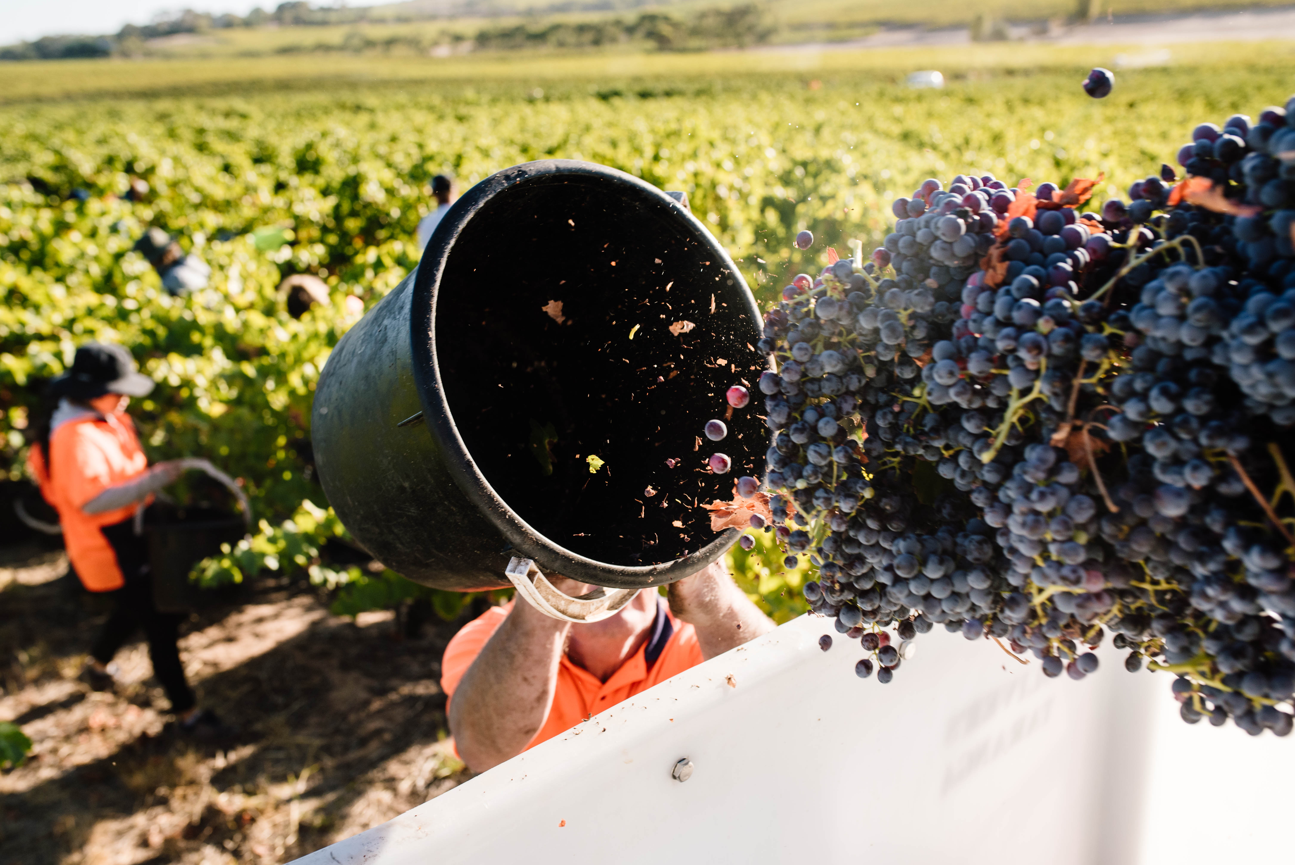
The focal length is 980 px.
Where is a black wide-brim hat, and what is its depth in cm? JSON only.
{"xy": [101, 374], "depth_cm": 301.2}
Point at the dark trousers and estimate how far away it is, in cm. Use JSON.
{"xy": [143, 618], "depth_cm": 316.8}
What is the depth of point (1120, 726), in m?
1.790
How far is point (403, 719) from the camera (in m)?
3.216
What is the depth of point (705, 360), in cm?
153.1
